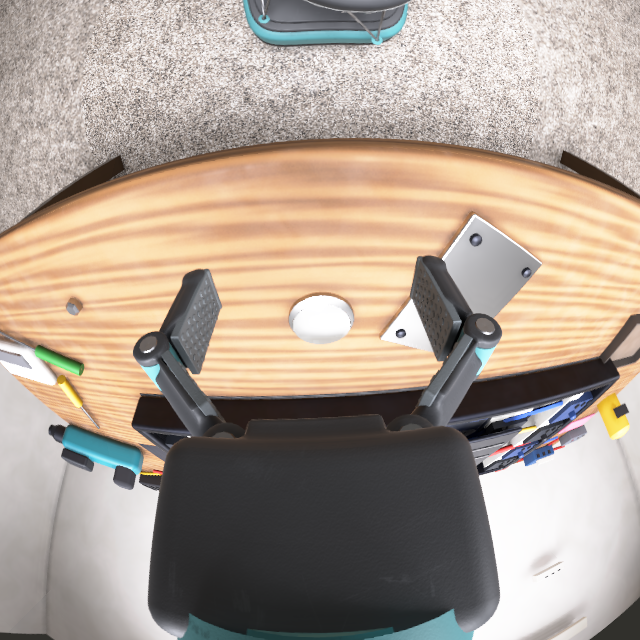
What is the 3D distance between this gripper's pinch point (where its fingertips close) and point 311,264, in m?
0.12

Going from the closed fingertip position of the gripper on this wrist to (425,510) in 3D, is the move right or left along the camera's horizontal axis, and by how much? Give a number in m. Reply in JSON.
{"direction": "right", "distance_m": 0.022}

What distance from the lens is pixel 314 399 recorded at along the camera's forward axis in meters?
0.41

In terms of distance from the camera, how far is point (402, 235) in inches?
9.05

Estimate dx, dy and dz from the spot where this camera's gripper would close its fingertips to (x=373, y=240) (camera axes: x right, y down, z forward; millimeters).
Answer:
(48, -48, 99)

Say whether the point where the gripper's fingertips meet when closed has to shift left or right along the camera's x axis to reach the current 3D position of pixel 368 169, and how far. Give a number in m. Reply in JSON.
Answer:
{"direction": "right", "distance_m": 0.039}

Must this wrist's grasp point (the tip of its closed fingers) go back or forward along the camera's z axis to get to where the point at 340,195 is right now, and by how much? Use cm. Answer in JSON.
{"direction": "forward", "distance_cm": 6.9}

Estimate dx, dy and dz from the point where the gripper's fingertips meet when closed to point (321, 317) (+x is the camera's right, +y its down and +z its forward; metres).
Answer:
(0.004, 0.017, 0.145)

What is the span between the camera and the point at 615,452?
3.989ft

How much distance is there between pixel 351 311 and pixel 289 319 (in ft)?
0.21

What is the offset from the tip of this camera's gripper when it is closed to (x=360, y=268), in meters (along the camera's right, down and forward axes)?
(0.040, -0.027, 0.120)

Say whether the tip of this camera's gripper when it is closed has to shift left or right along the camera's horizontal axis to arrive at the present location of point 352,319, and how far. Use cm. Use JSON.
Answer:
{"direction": "right", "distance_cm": 3.6}

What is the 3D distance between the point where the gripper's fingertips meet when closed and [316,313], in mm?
141

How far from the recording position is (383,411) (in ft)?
1.27

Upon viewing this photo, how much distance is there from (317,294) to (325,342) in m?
0.06

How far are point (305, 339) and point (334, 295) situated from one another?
0.198ft

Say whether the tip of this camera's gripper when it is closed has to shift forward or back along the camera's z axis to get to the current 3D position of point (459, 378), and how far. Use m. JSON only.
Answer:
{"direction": "back", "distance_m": 0.052}

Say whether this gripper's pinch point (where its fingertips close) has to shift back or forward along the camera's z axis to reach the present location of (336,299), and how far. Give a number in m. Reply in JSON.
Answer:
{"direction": "forward", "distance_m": 0.137}

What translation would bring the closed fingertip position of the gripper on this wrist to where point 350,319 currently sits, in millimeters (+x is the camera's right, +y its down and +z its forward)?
(34, 19, 157)

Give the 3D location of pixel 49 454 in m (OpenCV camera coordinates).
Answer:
(-1.997, 0.993, 1.274)
